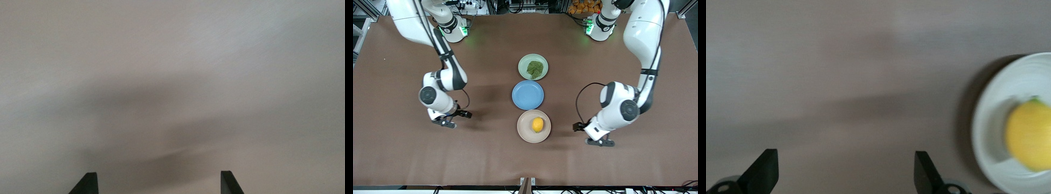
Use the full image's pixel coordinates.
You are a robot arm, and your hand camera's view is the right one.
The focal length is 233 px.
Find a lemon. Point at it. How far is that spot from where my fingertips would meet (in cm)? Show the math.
Where the fingertips would meet: pixel (846, 162), depth: about 16.4 cm
Lemon: pixel (1030, 134), depth: about 27.1 cm
Forward = object depth - fingertip depth = 27.1 - 16.4 = 10.7 cm
Right of the fingertips: about 21.0 cm
Down from the fingertips: about 0.9 cm
Distance = sqrt(forward^2 + right^2 + down^2) = sqrt(10.7^2 + 21.0^2 + 0.9^2) = 23.6 cm
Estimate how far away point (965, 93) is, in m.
0.312
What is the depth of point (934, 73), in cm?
30.4
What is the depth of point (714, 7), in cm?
26.2
